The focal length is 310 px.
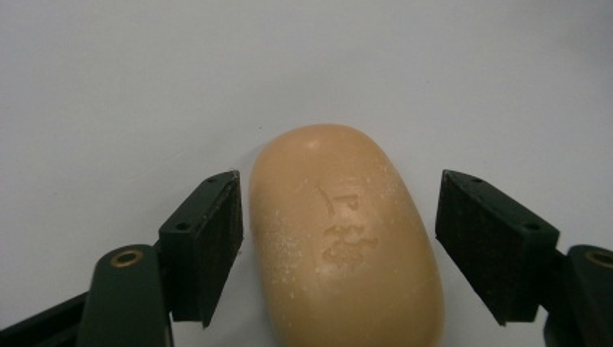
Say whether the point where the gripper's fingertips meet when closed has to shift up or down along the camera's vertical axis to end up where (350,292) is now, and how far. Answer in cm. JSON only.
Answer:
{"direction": "down", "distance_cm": 2.7}

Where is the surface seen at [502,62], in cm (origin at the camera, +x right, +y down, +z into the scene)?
(10.9, -6.2, 17.3)

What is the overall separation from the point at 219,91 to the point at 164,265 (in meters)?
0.113

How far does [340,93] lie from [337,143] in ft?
0.170

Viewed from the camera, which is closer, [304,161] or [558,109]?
[304,161]

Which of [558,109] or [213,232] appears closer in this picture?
[213,232]

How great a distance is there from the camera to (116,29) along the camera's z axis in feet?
0.603

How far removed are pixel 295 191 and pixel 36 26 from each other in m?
0.196

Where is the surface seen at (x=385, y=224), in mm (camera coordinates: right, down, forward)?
(25, 16, 100)

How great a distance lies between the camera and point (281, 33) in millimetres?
183

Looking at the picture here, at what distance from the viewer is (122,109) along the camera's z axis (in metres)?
0.154

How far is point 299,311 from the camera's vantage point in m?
0.090

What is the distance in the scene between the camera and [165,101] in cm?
15.7

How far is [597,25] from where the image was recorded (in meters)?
0.190

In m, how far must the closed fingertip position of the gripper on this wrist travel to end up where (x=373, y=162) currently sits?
0.019

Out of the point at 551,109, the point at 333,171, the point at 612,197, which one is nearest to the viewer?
the point at 333,171

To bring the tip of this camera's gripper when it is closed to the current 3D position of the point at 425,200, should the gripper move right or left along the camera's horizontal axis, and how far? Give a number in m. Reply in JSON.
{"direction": "right", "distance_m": 0.040}

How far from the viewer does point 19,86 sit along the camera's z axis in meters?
0.161

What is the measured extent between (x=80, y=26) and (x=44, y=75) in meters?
0.041

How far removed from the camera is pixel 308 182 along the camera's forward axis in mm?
108

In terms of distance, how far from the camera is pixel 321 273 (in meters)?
0.092

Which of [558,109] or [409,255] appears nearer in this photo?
[409,255]

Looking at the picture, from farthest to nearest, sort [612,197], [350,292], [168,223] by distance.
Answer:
[612,197], [350,292], [168,223]

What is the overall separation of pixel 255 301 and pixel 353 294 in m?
0.041

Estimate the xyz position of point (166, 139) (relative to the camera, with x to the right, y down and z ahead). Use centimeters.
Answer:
(-6.5, -1.6, 14.6)

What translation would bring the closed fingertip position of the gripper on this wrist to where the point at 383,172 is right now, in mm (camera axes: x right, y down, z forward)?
(18, -8, 0)

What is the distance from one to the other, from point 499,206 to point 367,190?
0.136 feet
